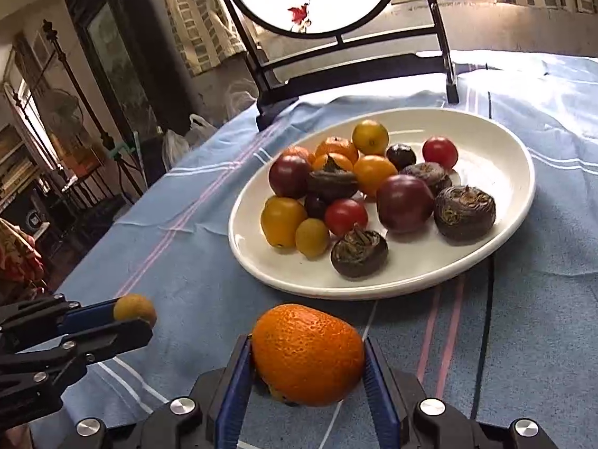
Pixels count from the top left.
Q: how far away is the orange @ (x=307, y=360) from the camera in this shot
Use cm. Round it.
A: 11 cm
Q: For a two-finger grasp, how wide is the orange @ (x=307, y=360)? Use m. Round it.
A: 0.04 m
